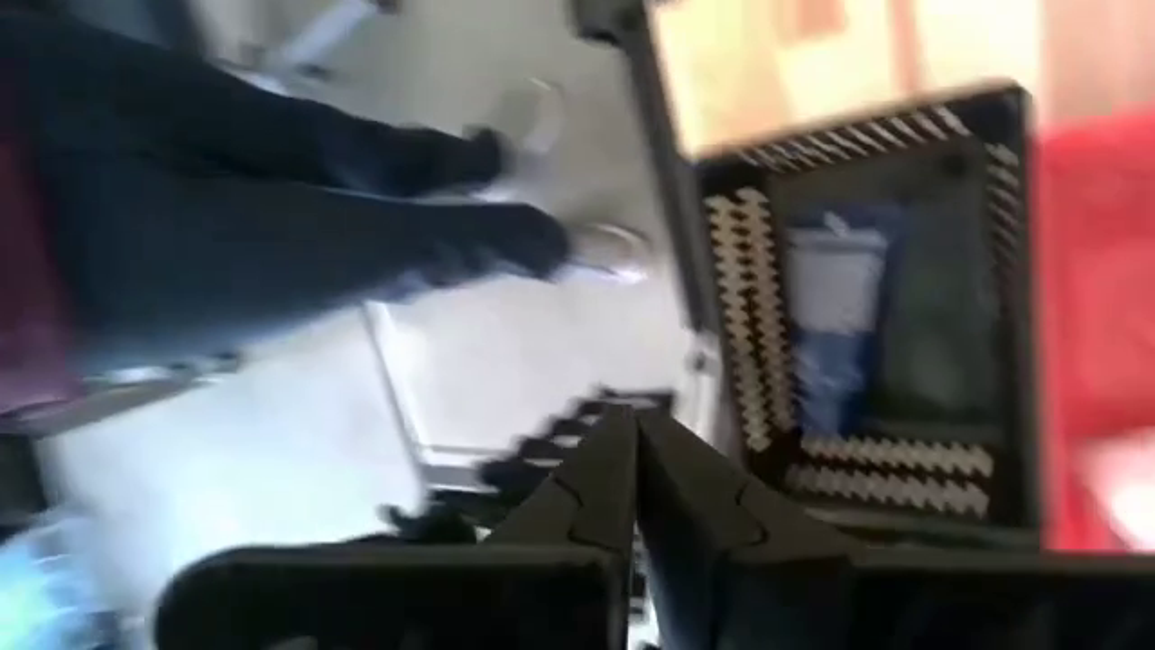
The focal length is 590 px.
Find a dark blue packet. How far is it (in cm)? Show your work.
Location: (843, 235)
Opposite edges: (846, 206), (846, 434)
Apparent size = 434 - 206 = 228 px
Real size ~ 10.1 cm
Distance from the camera = focal length * real size / apparent size = 590 * 10.1 / 228 = 26.1 cm
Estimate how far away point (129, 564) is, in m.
3.276
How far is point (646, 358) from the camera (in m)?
1.346
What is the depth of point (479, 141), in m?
1.281
